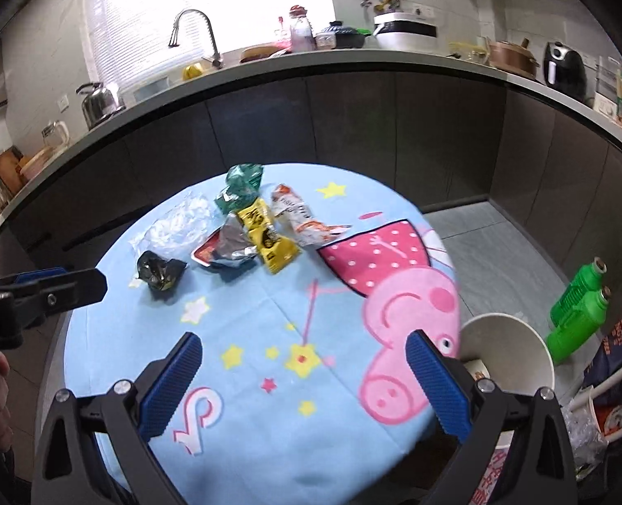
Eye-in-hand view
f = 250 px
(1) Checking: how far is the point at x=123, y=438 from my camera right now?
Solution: 3.7 centimeters from the camera.
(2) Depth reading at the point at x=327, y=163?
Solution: I'd say 93.5 centimeters.
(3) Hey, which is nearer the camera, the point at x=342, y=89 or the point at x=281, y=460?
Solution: The point at x=281, y=460 sits closer.
